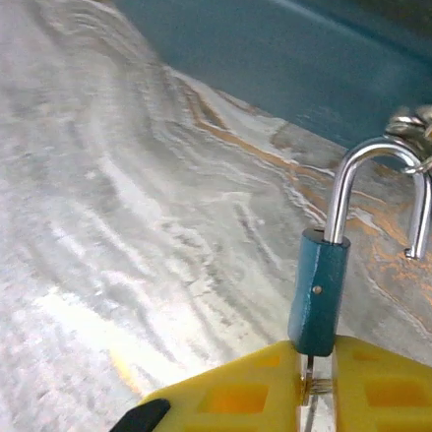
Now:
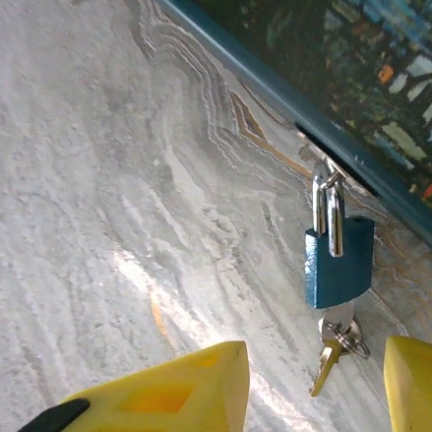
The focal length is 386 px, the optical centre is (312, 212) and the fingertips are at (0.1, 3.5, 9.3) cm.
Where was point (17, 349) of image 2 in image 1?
out of view
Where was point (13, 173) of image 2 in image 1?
out of view
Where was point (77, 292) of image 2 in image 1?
[4, 358]
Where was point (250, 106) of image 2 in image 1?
[203, 93]
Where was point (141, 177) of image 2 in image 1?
[72, 197]
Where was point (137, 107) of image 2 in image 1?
[53, 109]
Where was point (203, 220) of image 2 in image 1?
[163, 239]
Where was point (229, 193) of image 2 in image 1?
[193, 200]
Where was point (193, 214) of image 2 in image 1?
[149, 232]
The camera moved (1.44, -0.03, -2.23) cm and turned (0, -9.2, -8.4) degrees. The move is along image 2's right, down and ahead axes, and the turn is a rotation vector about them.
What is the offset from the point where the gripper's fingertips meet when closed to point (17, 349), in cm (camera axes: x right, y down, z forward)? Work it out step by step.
In image 1: out of view, so can't triangulate
Depth ≈ 15.3 cm
Right of the camera ≈ -11.9 cm
Down from the camera ≈ 5.5 cm
From the fingertips = (right, down, depth) - fingertips = (-11.9, 5.5, 15.3) - (0.1, 3.5, 9.3) = (-12.0, 2.0, 6.0) cm
Would the fingertips close on that exact spot? no
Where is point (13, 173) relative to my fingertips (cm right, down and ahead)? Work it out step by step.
In image 1: out of view, so can't triangulate
Depth ≈ 15.4 cm
Right of the camera ≈ -12.1 cm
Down from the camera ≈ -1.6 cm
From the fingertips = (right, down, depth) - fingertips = (-12.1, -1.6, 15.4) - (0.1, 3.5, 9.3) = (-12.2, -5.1, 6.1) cm
Would the fingertips close on that exact spot? no
